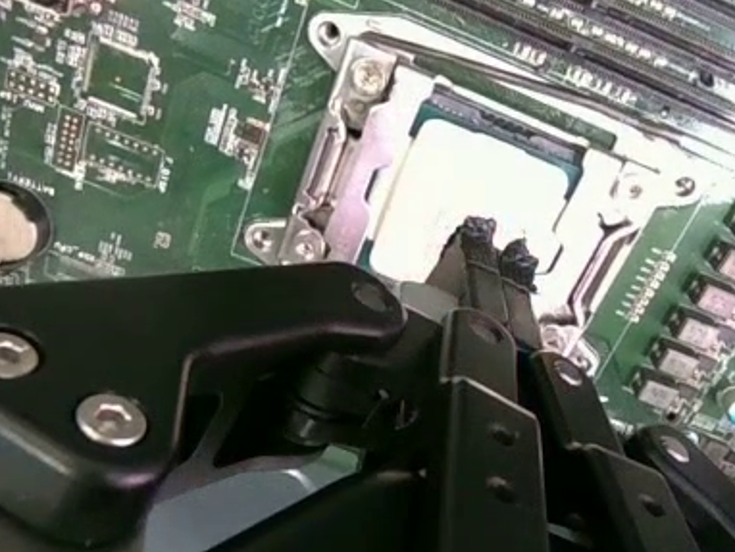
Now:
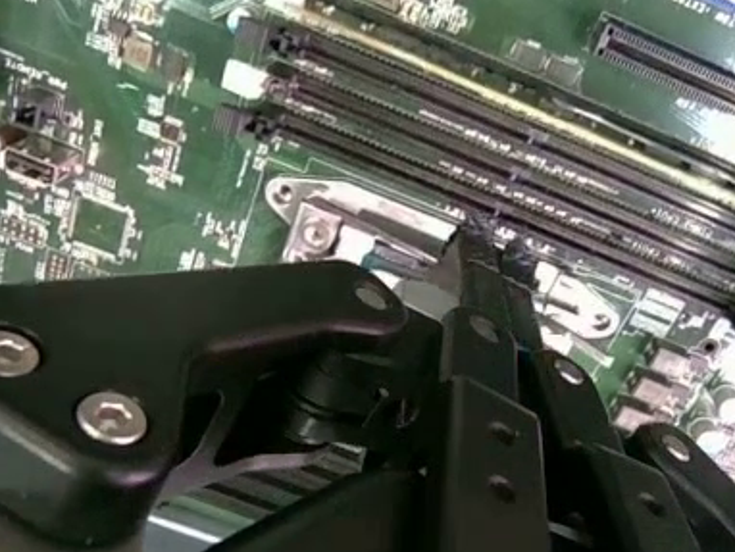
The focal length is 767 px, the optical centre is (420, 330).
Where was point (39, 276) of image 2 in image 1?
[49, 143]
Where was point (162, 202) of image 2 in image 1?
[191, 47]
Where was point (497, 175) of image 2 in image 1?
[575, 4]
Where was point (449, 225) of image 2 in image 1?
[517, 69]
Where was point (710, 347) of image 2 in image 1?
out of view
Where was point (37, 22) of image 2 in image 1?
out of view
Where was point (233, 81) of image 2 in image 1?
out of view
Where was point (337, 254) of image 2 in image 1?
[391, 101]
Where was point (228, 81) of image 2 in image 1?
out of view
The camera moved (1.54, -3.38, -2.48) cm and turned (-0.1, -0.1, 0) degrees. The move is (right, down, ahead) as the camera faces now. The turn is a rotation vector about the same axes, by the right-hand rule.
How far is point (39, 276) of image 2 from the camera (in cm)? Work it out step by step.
Match in image 1: (49, 143)
Lens distortion: small
With the camera's turn undone = (49, 143) rotated by (0.1, 0.1, 0) degrees = (50, 142)
Parallax in y = 142 - 276 = -134 px
Pixels from centre = 142 - 330 = -188 px
Depth = (focal length × move down - pixels from centre × move ahead) / parallax = (767 × (-3.38) - (-188) × (-2.48)) / (-134) = (-2592.46 - 466.24) / (-134) = -3058.7 / (-134) = 22.8 cm
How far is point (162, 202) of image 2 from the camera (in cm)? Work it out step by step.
Match in image 1: (191, 47)
Lens distortion: small
With the camera's turn undone = (191, 47) rotated by (0.1, 0.1, 0) degrees = (192, 46)
Parallax in y = 46 - 202 = -156 px
Pixels from centre = 46 - 330 = -284 px
Depth = (focal length × move down - pixels from centre × move ahead) / parallax = (767 × (-3.38) - (-284) × (-2.48)) / (-156) = (-2592.46 - 704.32) / (-156) = -3296.78 / (-156) = 21.1 cm
